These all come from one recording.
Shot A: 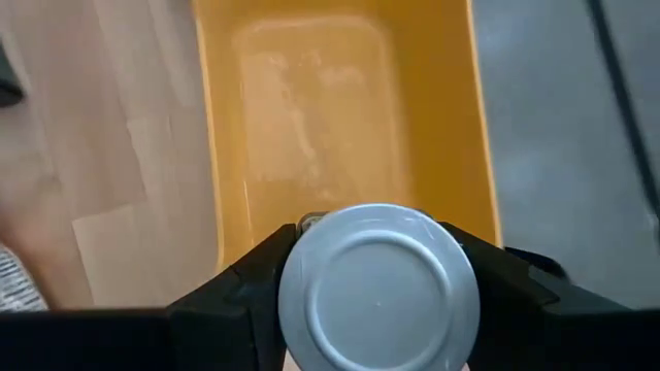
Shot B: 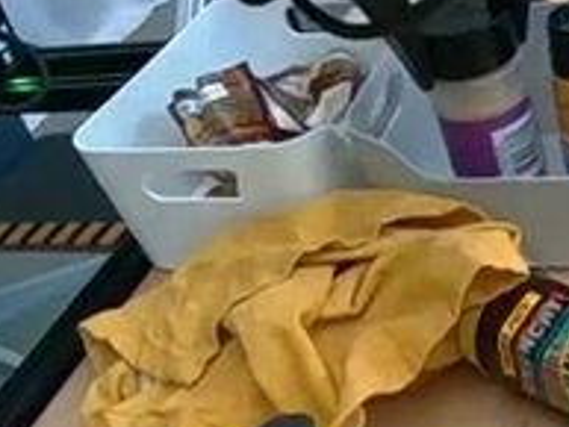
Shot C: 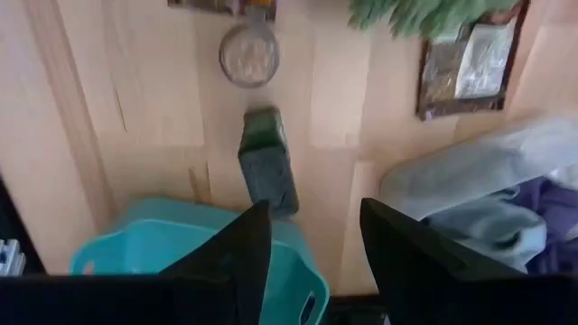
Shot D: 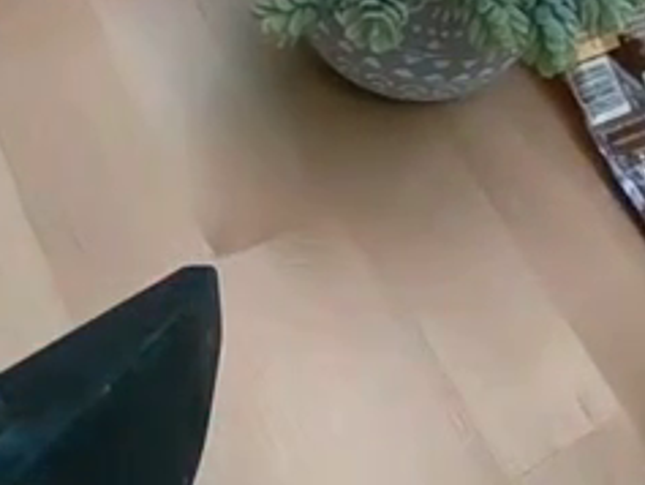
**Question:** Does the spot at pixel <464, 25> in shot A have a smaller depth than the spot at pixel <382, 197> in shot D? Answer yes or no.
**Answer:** Yes.

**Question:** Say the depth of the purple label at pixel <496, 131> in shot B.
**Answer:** 449 millimetres.

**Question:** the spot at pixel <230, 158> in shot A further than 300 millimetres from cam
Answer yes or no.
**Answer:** No.

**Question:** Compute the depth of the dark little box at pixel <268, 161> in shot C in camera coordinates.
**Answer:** 188 millimetres.

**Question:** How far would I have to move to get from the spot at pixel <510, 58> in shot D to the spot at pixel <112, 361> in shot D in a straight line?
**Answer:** 229 millimetres.

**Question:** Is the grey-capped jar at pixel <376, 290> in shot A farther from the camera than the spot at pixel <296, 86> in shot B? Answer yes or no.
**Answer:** No.

